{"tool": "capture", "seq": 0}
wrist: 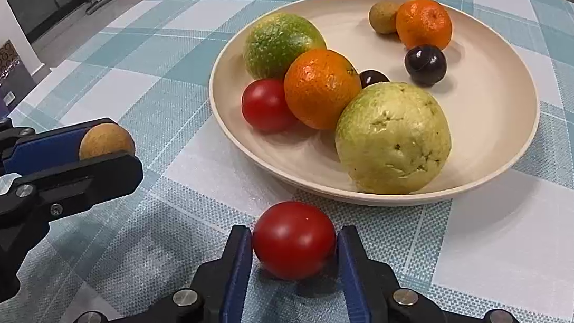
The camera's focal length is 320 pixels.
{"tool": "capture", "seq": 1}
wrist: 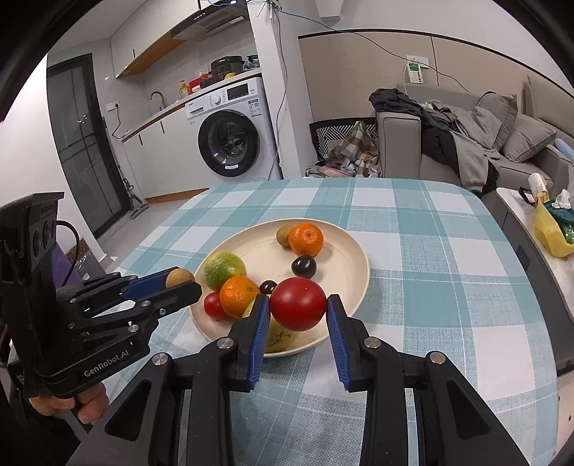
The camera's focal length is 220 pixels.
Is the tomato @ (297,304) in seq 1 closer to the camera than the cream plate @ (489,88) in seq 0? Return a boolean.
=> true
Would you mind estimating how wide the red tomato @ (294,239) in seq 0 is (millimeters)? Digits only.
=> 30
